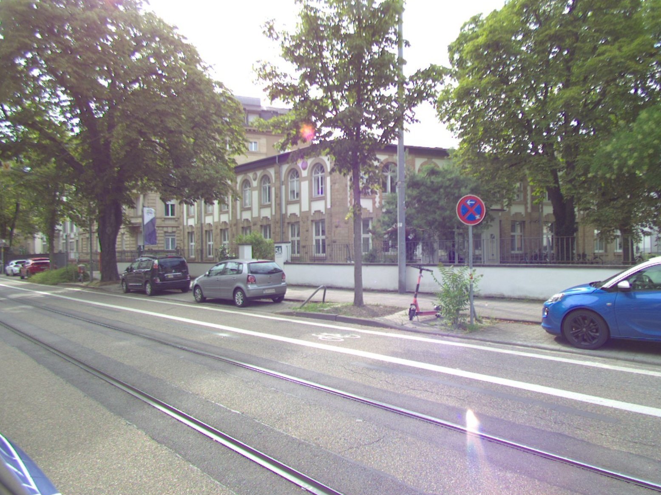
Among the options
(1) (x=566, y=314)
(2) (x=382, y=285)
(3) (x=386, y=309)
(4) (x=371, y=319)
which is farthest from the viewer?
(2) (x=382, y=285)

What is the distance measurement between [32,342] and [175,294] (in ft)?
34.5

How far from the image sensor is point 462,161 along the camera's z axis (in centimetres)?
2084

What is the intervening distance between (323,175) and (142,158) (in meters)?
10.5

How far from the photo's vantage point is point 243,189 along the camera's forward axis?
108 ft

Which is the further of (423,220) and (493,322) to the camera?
(423,220)

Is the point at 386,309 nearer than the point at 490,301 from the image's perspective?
Yes

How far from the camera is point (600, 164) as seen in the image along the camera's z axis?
15.9 meters

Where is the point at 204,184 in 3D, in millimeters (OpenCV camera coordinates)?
(-5866, -2863, 20257)

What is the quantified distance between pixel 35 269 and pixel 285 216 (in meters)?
20.5

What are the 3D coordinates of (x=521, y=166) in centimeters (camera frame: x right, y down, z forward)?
(1038, -428, 2254)

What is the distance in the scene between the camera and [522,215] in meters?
29.3

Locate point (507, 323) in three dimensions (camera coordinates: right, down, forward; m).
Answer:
(3.76, 1.57, 8.79)

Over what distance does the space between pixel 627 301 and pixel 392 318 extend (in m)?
4.82

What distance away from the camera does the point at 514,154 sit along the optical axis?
2146 cm

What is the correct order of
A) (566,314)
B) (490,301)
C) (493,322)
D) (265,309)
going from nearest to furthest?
1. (566,314)
2. (493,322)
3. (490,301)
4. (265,309)

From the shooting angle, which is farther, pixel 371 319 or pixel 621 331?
pixel 371 319

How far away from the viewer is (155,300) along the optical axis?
54.3ft

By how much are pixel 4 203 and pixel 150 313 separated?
41.0m

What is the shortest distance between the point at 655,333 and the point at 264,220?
26.7 metres

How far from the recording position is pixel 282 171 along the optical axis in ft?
96.0

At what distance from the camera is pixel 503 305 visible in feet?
35.9

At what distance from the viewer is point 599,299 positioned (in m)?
6.30
